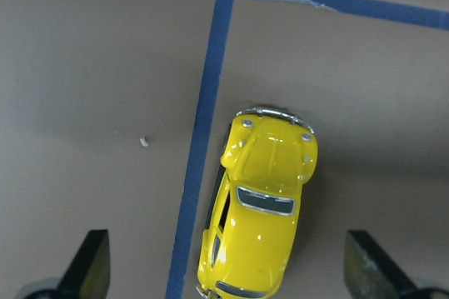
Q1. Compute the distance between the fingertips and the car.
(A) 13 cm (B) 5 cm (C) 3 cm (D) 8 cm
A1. (B)

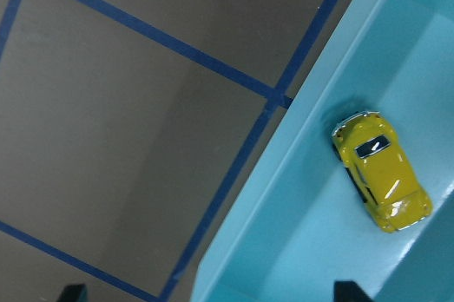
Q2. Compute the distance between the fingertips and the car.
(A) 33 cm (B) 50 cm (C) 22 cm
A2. (C)

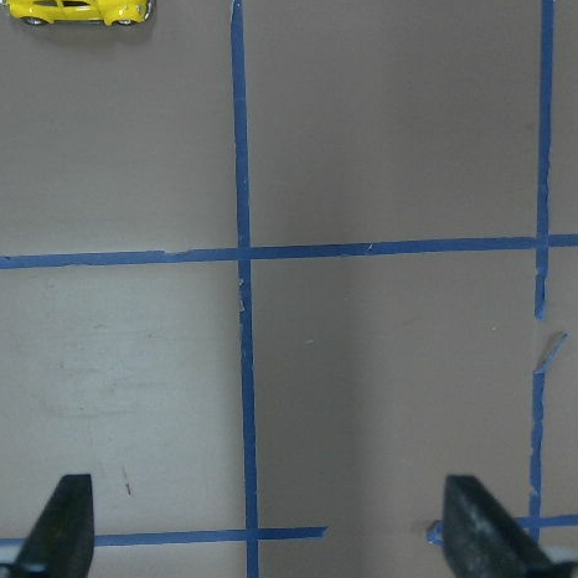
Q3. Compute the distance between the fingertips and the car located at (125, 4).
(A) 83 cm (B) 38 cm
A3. (B)

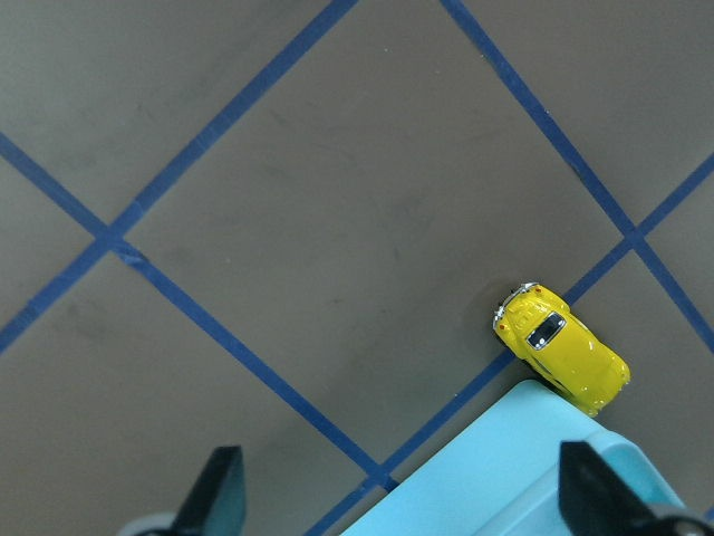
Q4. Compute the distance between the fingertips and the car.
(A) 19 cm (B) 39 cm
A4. (A)

